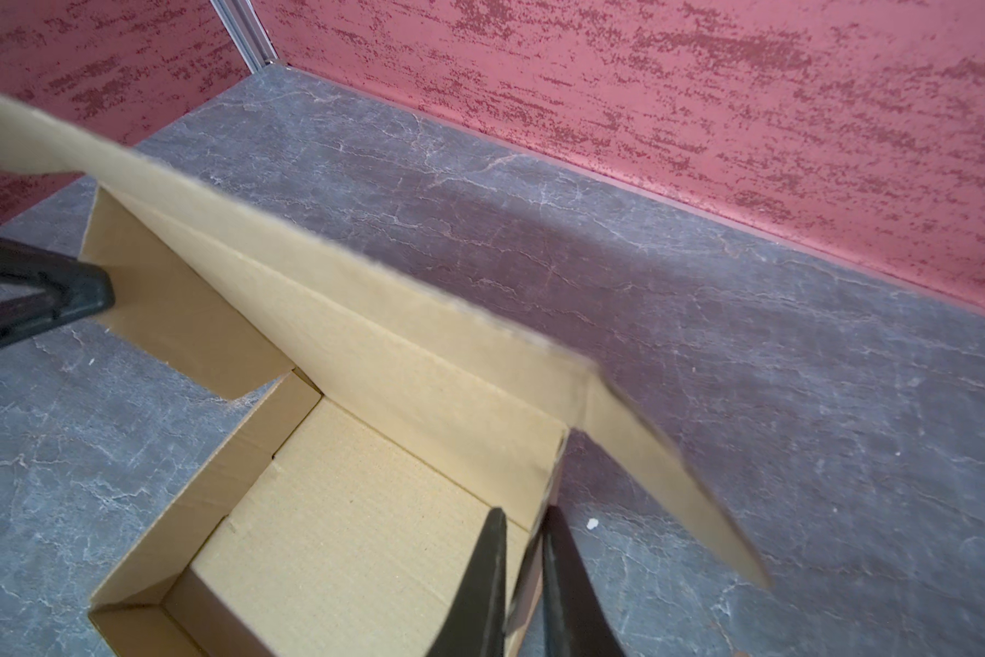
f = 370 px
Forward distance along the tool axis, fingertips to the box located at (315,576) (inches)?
2.8 inches.

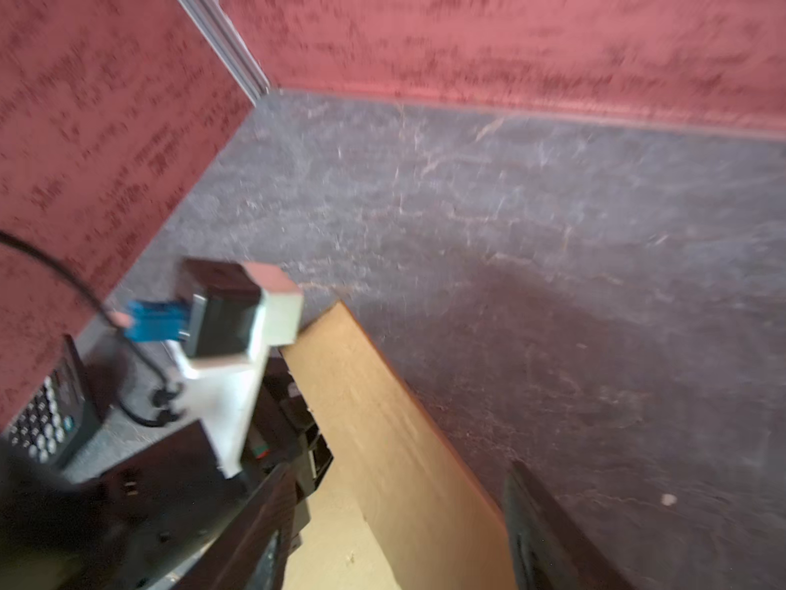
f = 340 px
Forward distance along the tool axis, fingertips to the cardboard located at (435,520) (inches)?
0.3 inches.

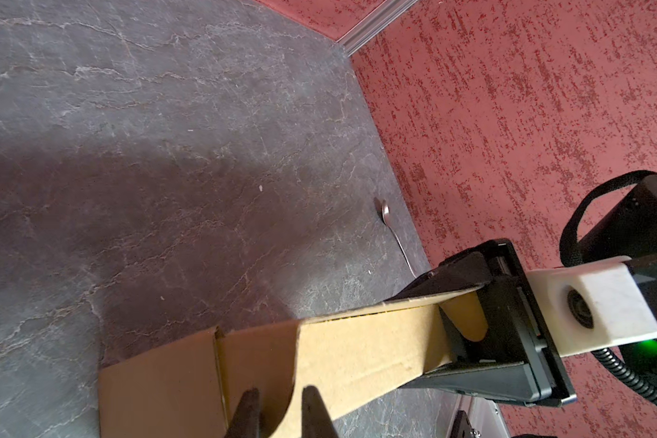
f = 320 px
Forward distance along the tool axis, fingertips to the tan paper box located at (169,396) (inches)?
1.3 inches.

